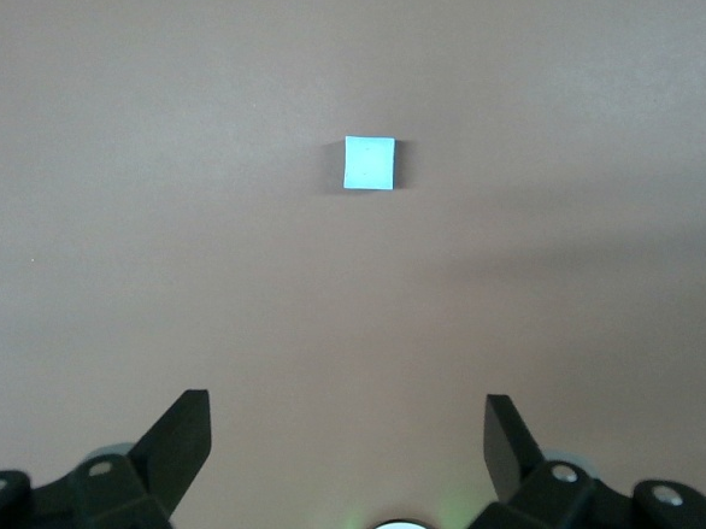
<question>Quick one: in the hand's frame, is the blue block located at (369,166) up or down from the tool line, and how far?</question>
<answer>Up by 120 mm.</answer>
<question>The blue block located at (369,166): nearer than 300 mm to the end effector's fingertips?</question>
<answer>No.</answer>
